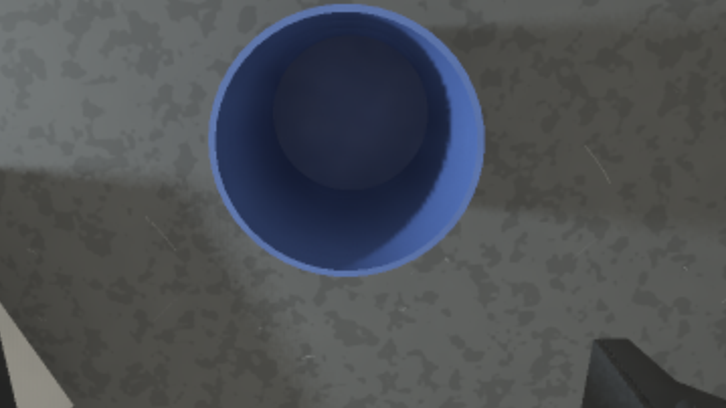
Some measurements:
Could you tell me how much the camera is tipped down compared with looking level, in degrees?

74

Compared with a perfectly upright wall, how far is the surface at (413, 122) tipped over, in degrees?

89

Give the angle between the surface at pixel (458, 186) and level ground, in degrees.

87

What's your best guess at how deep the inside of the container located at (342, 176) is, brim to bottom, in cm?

7.9

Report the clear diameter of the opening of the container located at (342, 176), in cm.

7.6

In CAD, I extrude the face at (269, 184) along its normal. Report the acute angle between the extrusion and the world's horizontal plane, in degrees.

4

